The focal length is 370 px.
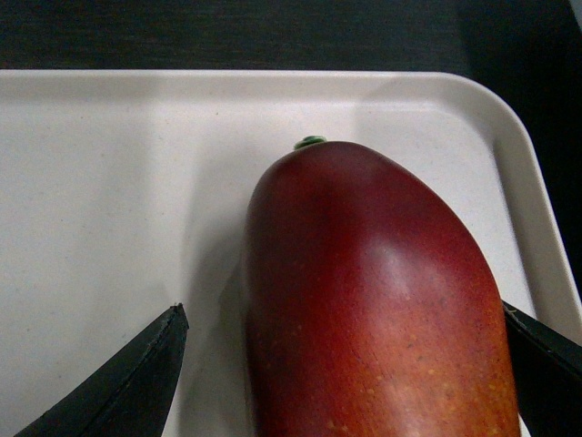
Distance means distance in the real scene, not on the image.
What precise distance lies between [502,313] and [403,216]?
0.105 ft

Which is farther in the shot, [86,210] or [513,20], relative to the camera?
[513,20]

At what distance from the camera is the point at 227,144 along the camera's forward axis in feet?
0.45

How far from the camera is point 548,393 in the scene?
0.08m

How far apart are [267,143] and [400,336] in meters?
0.09

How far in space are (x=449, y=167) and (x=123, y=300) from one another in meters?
0.13

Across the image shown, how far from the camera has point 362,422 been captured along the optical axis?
0.06m

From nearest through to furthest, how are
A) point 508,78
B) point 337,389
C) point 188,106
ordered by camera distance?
point 337,389, point 188,106, point 508,78

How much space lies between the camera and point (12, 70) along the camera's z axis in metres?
0.13

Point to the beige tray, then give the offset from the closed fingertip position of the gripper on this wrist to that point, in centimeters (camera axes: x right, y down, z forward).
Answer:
(110, 182), offset (-7.5, -3.8, 2.9)

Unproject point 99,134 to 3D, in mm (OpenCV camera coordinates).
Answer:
(-73, -34, 134)

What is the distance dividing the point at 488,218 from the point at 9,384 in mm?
167

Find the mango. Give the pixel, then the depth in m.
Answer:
(377, 301), 0.069 m

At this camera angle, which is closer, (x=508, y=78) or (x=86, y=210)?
(x=86, y=210)

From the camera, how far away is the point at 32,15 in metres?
0.15

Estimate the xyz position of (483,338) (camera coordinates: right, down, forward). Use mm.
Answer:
(36, 22, 72)

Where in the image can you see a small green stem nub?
(309, 142)

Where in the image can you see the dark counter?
(274, 31)

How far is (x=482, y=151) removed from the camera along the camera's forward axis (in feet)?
0.48

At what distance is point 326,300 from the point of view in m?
0.07

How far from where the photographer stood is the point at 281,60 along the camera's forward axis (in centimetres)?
15.4
